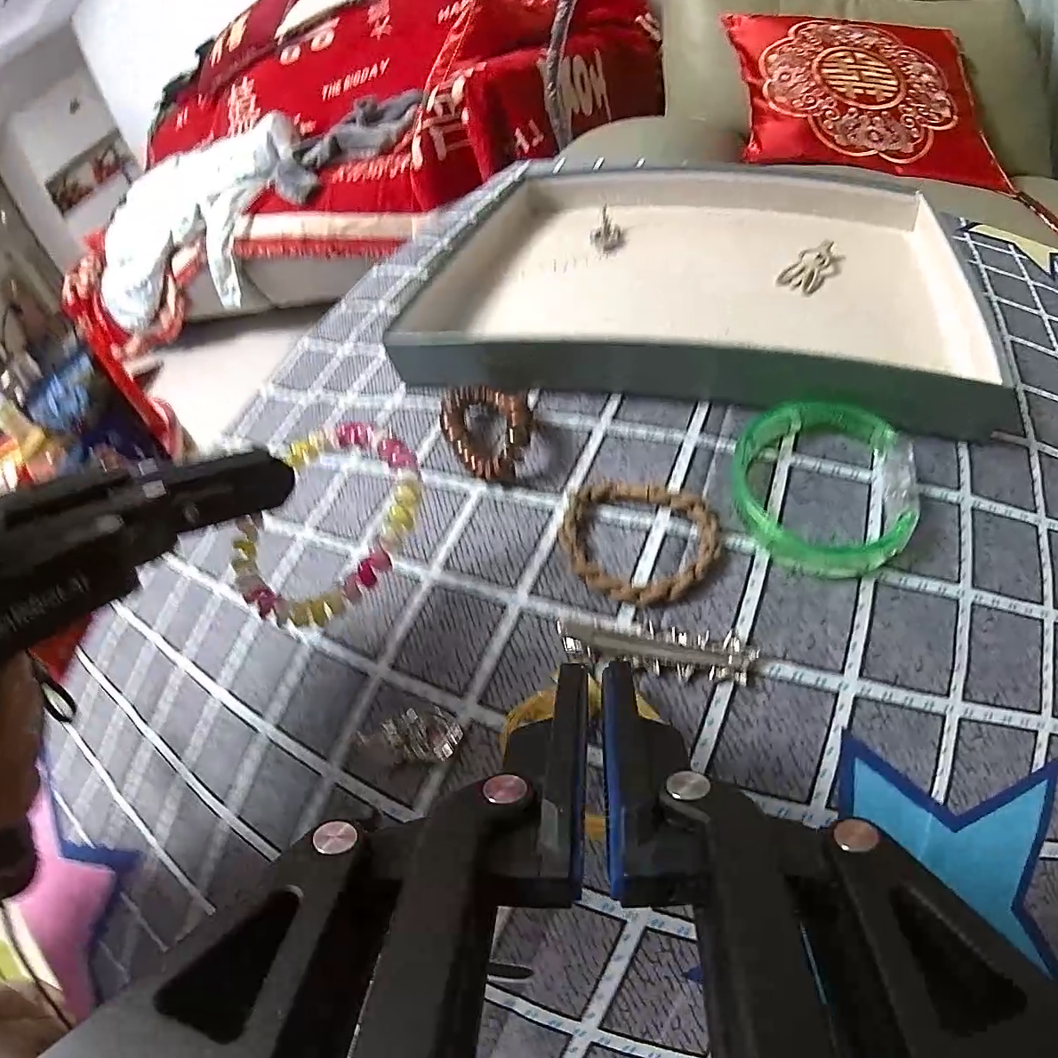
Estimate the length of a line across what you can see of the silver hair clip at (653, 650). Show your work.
Actual size: about 6.5 cm
Edge pixels: (562, 641), (756, 661)
Apparent size = sqrt((756 - 562)^2 + (661 - 641)^2) = 195 px
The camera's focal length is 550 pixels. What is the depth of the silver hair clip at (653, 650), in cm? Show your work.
Depth = focal length * actual size / apparent size = 550 * 6.5 / 195 = 18.3 cm
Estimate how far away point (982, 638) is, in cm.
15.2
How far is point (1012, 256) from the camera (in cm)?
26.7
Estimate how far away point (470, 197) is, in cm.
41.2
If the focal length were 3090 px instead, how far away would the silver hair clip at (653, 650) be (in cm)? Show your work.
Depth = focal length * actual size / apparent size = 3090 * 6.5 / 195 = 103.0 cm
